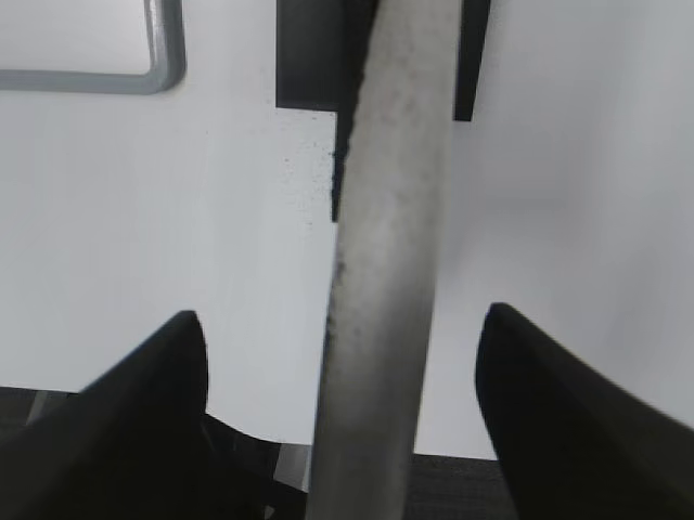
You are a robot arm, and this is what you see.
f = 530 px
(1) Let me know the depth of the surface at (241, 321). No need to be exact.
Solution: About 263 mm
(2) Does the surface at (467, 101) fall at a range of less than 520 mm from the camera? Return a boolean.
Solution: True
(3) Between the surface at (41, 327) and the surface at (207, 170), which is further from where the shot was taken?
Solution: The surface at (41, 327)
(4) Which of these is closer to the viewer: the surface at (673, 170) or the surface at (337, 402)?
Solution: The surface at (337, 402)
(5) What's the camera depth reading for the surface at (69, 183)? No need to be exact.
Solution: About 234 mm
